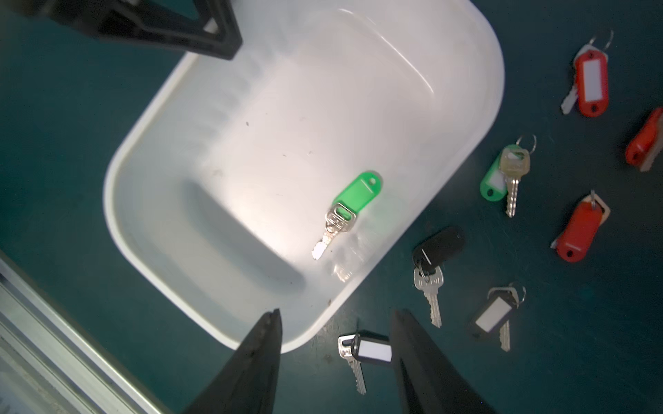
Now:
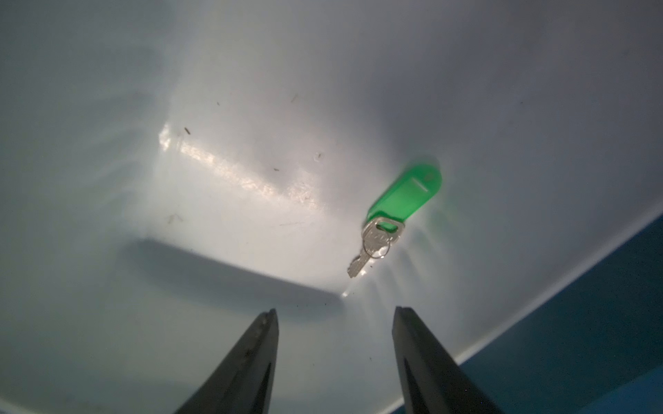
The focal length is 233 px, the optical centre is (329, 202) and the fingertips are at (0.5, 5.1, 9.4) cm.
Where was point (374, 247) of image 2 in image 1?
[335, 229]
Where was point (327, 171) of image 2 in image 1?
[312, 163]
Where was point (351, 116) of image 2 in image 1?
[328, 135]
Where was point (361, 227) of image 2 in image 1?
[327, 211]
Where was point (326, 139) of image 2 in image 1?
[313, 145]
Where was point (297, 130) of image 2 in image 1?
[300, 136]
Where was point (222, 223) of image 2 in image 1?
[245, 184]
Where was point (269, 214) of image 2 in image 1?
[273, 185]
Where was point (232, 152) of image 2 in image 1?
[262, 141]
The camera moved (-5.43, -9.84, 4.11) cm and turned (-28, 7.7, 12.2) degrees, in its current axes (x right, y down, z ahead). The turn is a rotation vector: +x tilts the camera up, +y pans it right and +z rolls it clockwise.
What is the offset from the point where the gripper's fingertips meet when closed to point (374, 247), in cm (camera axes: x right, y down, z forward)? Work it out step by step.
Same point in image 1: (335, 229)
Lens distortion: small
Without the rotation = (335, 229) rotated by (28, -7.7, -12.2) degrees = (296, 113)
Parallax in y = 113 - 247 = -134 px
Pixels from centre = 113 - 202 = -89 px
Depth = (focal length * move down - pixels from centre * move ahead) / parallax = (233 * (-9.84) - (-89) * 4.11) / (-134) = (-2292.72 - (-365.79)) / (-134) = -1926.93 / (-134) = 14.4 cm
Right of the camera ~ 2.8 cm
Down from the camera ~ 2.6 cm
From the fingertips = (right, down, depth) - fingertips = (2.8, 2.6, 14.4) - (0.5, 5.1, 9.4) = (2.3, -2.5, 5.0) cm
Between the fingers? no
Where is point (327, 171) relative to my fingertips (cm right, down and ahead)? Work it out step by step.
Same point in image 1: (312, 163)
Lens distortion: small
Without the rotation = (312, 163) rotated by (28, -7.7, -12.2) degrees = (247, 31)
Parallax in y = 31 - 171 = -140 px
Pixels from centre = 31 - 202 = -171 px
Depth = (focal length * move down - pixels from centre * move ahead) / parallax = (233 * (-9.84) - (-171) * 4.11) / (-140) = (-2292.72 - (-702.81)) / (-140) = -1589.91 / (-140) = 11.4 cm
Right of the camera = (x - centre x) * depth / focal length = (327 - 329) * 11.4 / 233 = -0.1 cm
Down from the camera = (y - centre y) * depth / focal length = (171 - 202) * 11.4 / 233 = -1.5 cm
From the fingertips = (right, down, depth) - fingertips = (-0.1, -1.5, 11.4) - (0.5, 5.1, 9.4) = (-0.6, -6.6, 2.0) cm
Between the fingers? no
